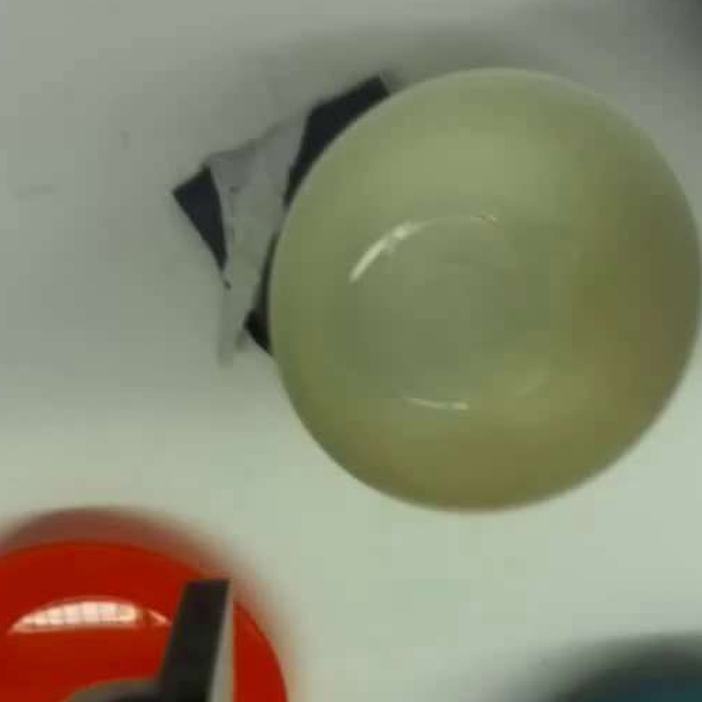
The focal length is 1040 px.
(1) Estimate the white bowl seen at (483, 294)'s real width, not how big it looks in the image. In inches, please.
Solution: approximately 3.4 in
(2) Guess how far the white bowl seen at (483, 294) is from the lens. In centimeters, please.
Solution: approximately 22.2 cm
